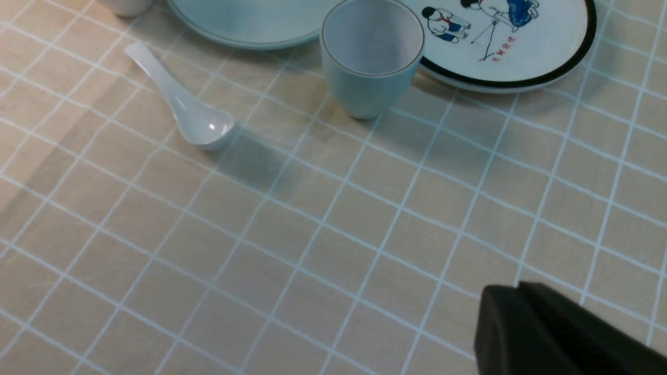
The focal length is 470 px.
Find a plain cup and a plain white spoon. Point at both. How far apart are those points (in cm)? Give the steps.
Plain cup: at (371, 35), depth ≈ 36.4 cm
Plain white spoon: at (205, 121), depth ≈ 37.9 cm
Gap across the image ≈ 14.7 cm
Depth gap = 37.9 − 36.4 = 1.5 cm
Distance = √(gap across the image² + depth gap²) = √(14.7² + 1.5²) = 14.8 cm
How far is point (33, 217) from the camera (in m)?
0.350
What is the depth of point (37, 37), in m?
0.416
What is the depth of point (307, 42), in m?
0.424
